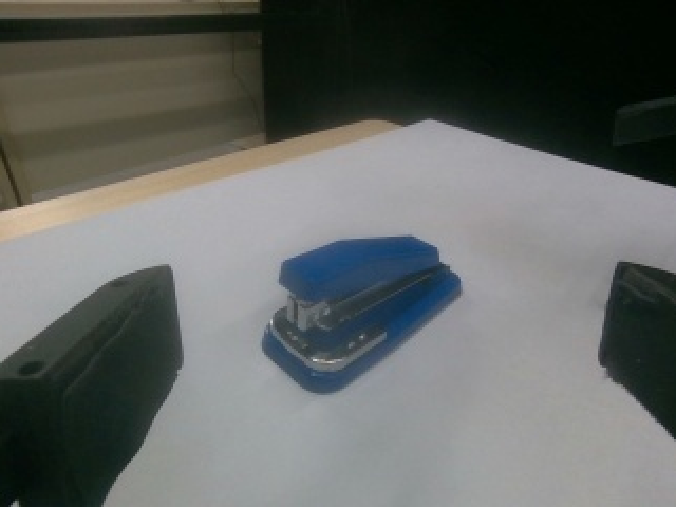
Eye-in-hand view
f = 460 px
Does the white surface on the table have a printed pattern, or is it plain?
Plain, with no pattern
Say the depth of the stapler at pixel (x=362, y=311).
0.251 m
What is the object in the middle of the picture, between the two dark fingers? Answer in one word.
Stapler
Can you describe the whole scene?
A small blue stapler with metal parts sits on a plain white surface on top of a table with a light wood edge. Two dark gripper fingers reach in from the left and right sides. The background is mostly black on the right, with a beige area at the upper left.
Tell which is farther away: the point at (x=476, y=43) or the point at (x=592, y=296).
the point at (x=476, y=43)
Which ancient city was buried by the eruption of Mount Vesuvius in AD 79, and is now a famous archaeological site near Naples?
The ancient city was Pompeii.
